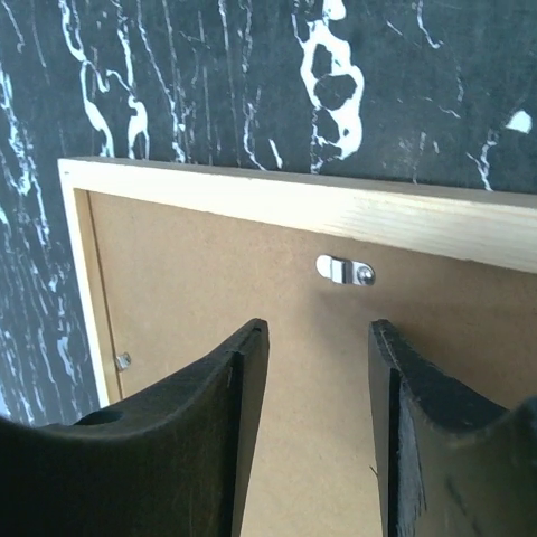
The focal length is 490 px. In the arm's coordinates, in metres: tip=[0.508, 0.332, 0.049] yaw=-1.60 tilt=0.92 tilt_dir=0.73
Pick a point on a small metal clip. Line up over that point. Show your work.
Small metal clip: pixel (345, 271)
Where the gripper would land: (356, 314)
Gap right in the image: about -0.003 m
Gap up in the image: about 0.015 m
Image right, in the arm's axes = (cos(yaw), sin(yaw)) = (cos(-1.60), sin(-1.60)) = (-0.029, -1.000)
Image up, in the arm's axes = (-sin(yaw), cos(yaw)) = (1.000, -0.029)
Move = gap right * image right + gap up * image up = -0.003 * (-0.029, -1.000) + 0.015 * (1.000, -0.029) = (0.015, 0.003) m
New position = tip + move = (0.508, 0.332) + (0.015, 0.003) = (0.523, 0.335) m
Distance to move = sqrt(0.015^2 + 0.003^2) = 0.015 m
Already lined up (within 0.02 m)? 0.015 < 0.02, so yes
